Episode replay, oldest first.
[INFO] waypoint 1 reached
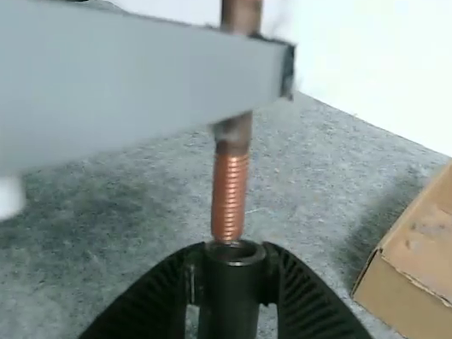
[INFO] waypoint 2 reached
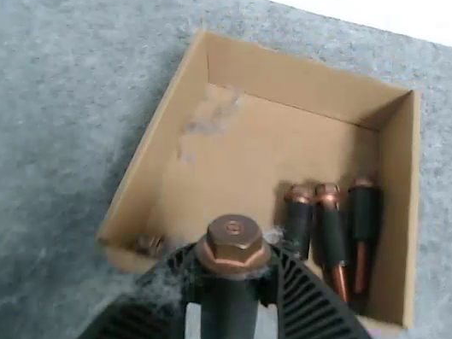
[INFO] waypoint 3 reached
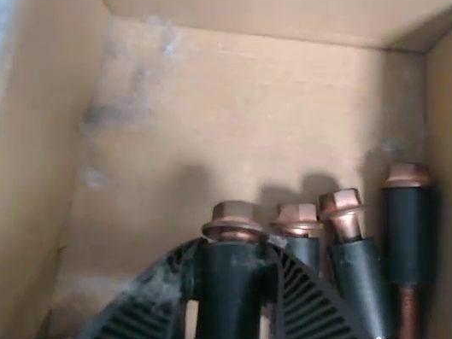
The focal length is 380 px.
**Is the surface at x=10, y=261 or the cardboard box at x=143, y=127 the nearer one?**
the surface at x=10, y=261

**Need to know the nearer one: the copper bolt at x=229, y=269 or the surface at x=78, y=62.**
the copper bolt at x=229, y=269

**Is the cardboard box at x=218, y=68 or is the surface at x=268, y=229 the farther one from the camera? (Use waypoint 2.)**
the cardboard box at x=218, y=68

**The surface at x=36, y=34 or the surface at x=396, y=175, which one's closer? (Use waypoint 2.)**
the surface at x=396, y=175

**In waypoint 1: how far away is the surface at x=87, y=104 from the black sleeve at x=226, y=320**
0.075 metres

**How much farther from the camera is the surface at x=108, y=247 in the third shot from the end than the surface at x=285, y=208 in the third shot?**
0.119 metres

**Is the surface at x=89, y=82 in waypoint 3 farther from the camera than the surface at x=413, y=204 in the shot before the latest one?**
no

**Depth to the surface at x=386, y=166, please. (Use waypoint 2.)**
0.255 metres

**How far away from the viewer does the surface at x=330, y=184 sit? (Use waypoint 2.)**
0.246 metres

